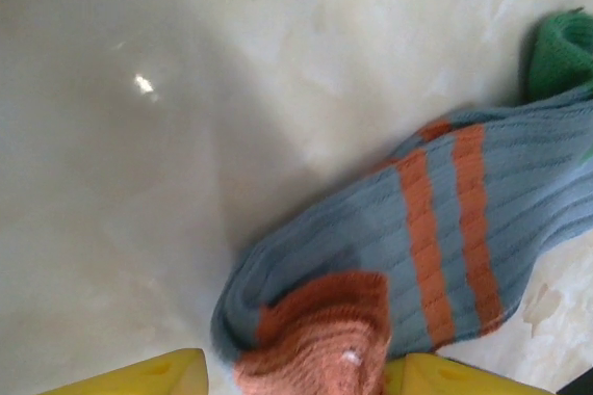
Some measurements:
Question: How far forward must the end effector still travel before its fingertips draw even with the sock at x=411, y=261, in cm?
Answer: about 3.5 cm

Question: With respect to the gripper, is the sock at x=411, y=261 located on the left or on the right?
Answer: right

